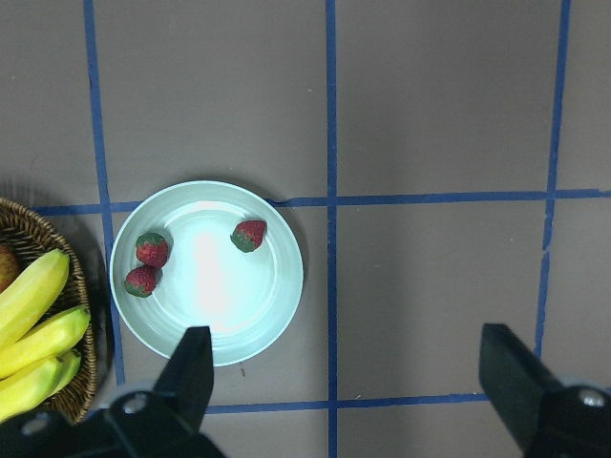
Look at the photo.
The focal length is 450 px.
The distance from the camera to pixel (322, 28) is 0.449 meters.
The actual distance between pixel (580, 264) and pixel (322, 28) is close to 0.383 meters.
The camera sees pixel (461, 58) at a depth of 0.458 meters.
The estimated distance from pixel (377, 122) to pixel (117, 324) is 0.357 meters.
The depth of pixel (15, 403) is 0.413 meters.
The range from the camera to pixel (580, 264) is 0.500 meters.
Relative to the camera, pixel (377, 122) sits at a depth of 0.467 meters.
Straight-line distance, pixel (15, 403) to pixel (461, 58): 0.548 meters.
